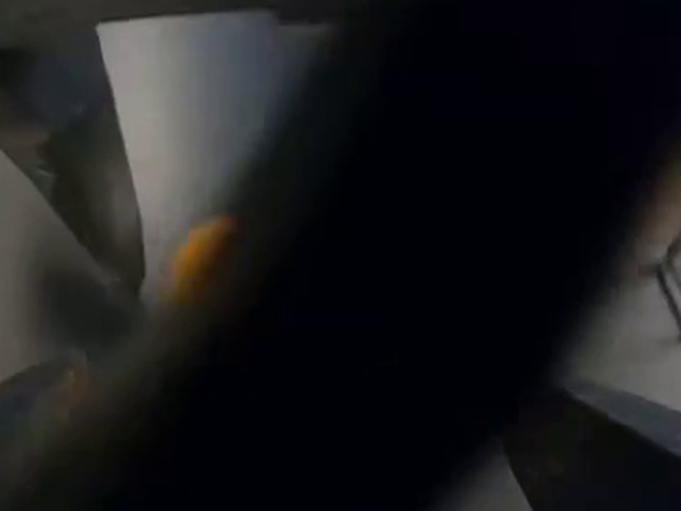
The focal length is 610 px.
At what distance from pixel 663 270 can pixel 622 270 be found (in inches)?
0.64

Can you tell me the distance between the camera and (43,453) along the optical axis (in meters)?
0.080

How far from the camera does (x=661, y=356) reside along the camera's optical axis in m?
0.232

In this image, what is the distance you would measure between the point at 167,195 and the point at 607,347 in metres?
0.168

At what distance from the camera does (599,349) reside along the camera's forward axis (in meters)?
0.229

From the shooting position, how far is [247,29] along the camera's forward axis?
26.6 centimetres

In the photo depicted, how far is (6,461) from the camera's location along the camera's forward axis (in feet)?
0.227

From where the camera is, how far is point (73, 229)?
150 millimetres

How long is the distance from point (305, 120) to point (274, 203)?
41 millimetres

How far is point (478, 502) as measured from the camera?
19.8 centimetres

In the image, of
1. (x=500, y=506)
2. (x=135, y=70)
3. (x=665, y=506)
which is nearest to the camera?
(x=665, y=506)

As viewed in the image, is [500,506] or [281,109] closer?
[500,506]

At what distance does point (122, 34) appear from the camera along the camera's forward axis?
0.255 m

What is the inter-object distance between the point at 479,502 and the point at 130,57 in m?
0.216

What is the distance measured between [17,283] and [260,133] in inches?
4.31

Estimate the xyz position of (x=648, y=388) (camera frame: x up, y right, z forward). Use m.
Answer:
(-0.046, 0.105, 0.226)

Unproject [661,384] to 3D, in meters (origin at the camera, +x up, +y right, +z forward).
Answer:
(-0.045, 0.110, 0.227)

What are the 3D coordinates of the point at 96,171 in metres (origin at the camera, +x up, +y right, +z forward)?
(0.022, -0.062, 0.149)

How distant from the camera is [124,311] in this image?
0.669ft

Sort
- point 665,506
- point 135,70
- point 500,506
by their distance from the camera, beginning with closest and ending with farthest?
point 665,506
point 500,506
point 135,70

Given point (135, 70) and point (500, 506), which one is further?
point (135, 70)

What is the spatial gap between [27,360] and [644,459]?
187 millimetres

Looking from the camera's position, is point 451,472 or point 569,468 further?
point 451,472
